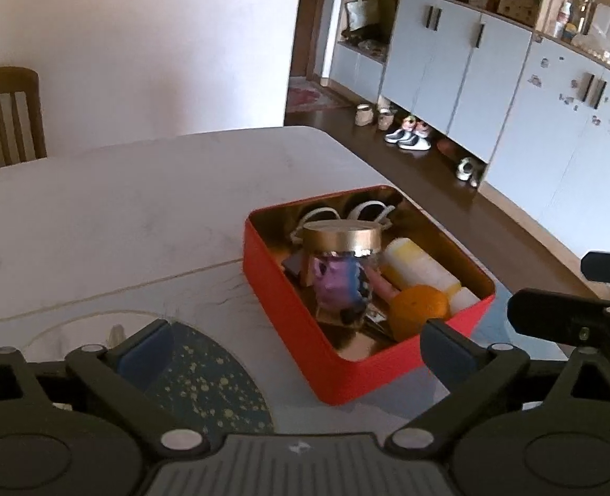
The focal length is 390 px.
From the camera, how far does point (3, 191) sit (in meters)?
0.419

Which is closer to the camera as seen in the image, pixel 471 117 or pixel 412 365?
pixel 412 365

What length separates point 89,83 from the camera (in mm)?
964

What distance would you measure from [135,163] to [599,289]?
1978mm

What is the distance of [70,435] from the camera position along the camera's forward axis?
56 mm

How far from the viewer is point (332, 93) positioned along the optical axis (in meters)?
2.954

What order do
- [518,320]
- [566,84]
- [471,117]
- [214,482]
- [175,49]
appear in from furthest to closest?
[471,117]
[566,84]
[175,49]
[518,320]
[214,482]

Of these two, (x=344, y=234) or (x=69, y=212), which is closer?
(x=344, y=234)

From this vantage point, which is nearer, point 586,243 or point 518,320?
point 518,320

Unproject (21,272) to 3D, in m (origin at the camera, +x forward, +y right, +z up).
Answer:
(0.332, -0.292, -0.029)

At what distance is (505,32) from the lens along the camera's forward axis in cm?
160.3

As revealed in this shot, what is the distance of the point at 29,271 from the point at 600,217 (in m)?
2.012

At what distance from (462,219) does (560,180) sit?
21.87 inches

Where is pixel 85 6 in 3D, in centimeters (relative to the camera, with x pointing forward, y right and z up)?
(81.0, -60.4, 65.7)

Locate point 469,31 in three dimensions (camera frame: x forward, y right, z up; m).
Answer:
(1.781, 0.906, 1.164)

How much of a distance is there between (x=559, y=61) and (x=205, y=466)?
6.644ft

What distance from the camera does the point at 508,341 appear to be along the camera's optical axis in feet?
1.187

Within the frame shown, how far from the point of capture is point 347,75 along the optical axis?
2798 millimetres

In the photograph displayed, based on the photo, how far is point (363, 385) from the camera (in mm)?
287

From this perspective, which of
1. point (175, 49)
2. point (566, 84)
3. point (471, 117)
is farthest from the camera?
point (471, 117)

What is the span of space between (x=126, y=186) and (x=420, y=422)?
483 millimetres

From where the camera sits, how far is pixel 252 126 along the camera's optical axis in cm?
136.6

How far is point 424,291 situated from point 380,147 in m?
2.161
